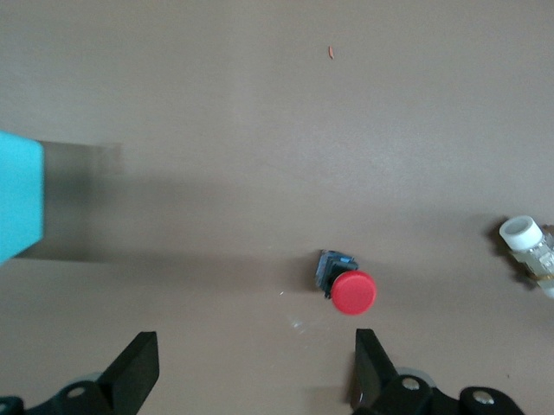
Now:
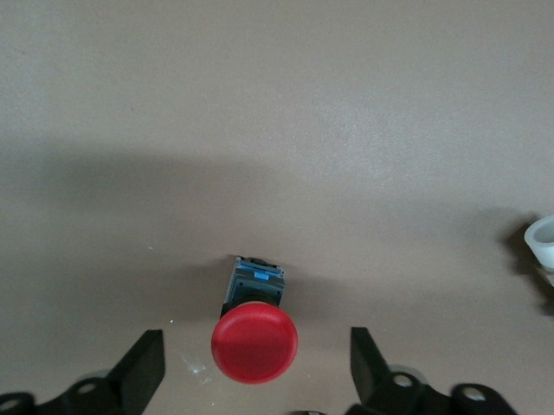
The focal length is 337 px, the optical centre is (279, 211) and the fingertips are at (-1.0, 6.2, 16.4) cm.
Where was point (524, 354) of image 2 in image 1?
[504, 309]
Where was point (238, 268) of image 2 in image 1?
[329, 256]
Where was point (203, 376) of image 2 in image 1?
[301, 328]
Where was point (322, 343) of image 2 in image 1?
[376, 305]
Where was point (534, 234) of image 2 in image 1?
[505, 229]
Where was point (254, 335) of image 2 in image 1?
[356, 287]
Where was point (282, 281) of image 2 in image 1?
[355, 263]
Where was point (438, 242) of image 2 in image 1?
[445, 236]
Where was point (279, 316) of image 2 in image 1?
[366, 277]
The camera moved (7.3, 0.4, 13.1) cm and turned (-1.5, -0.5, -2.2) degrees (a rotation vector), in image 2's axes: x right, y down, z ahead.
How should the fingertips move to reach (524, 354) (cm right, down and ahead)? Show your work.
In image 1: (504, 309)
Lens distortion: small
Without the rotation = (504, 309) rotated by (1.5, 0.5, 2.2) degrees = (503, 309)
Disparity in y = 309 - 354 = -45 px
Pixels from centre = 309 - 211 = 98 px
Depth = (focal length * move down - pixels from centre * move ahead) / disparity = (337 * 0.4 - 98 * 13.1) / (-45) = (134.8 - 1283.8) / (-45) = -1149 / (-45) = 25.5 cm
Right of the camera: about 18.7 cm
Down from the camera: about 11.0 cm
From the fingertips = (right, down, depth) - fingertips = (18.7, 11.0, 25.5) - (-1.0, 6.2, 16.4) = (19.7, 4.8, 9.1) cm
Between the fingers? no
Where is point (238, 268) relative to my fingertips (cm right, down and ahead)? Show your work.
In image 1: (329, 256)
Lens distortion: small
Without the rotation = (329, 256) rotated by (1.5, 0.5, 2.2) degrees = (330, 249)
Disparity in x = 330 - 238 = 92 px
Pixels from centre = 330 - 279 = 51 px
Depth = (focal length * move right - pixels from centre * move ahead) / disparity = (337 * 7.3 - 51 * 13.1) / 92 = (2460.1 - 668.1) / 92 = 1792 / 92 = 19.5 cm
Right of the camera = (x - centre x) * depth / focal length = (238 - 279) * 19.5 / 337 = -2.4 cm
Down from the camera = (y - centre y) * depth / focal length = (268 - 211) * 19.5 / 337 = 3.3 cm
From the fingertips = (right, down, depth) - fingertips = (-2.4, 3.3, 19.5) - (-1.0, 6.2, 16.4) = (-1.4, -2.9, 3.1) cm
Between the fingers? no
